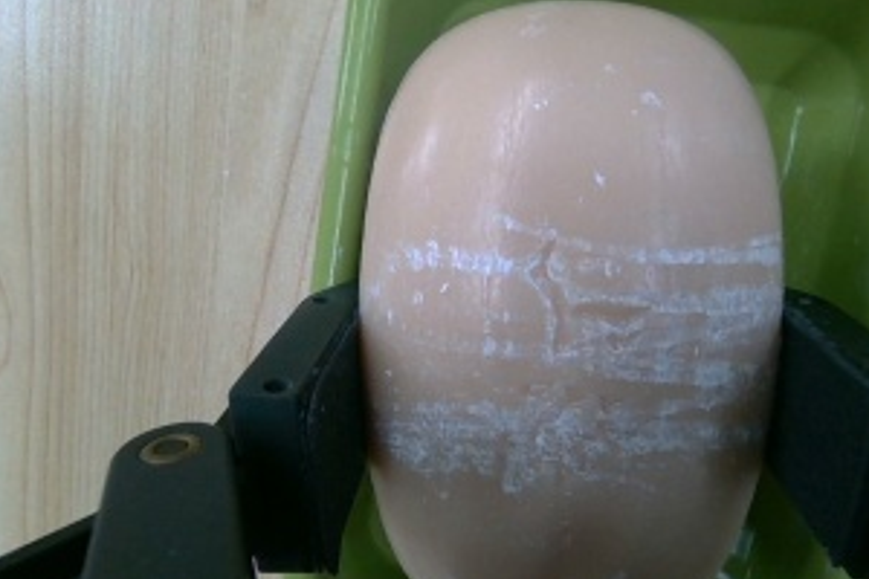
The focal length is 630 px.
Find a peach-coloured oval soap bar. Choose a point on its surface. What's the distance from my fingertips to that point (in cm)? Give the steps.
Where the fingertips would meet: pixel (549, 360), depth ≈ 11.4 cm
Peach-coloured oval soap bar: pixel (569, 276), depth ≈ 6.8 cm
Forward = object depth - fingertip depth = 6.8 - 11.4 = -4.6 cm
Right of the fingertips ≈ -0.2 cm
Down from the fingertips ≈ -1.2 cm
Straight-line distance = √(forward² + right² + down²) = √((-4.6)² + (-0.2)² + (-1.2)²) = 4.8 cm
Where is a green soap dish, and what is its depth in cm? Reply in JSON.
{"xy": [864, 47], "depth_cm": 10.3}
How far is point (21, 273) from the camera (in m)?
0.145
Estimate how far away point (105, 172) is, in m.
0.139
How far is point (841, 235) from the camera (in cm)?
11.0
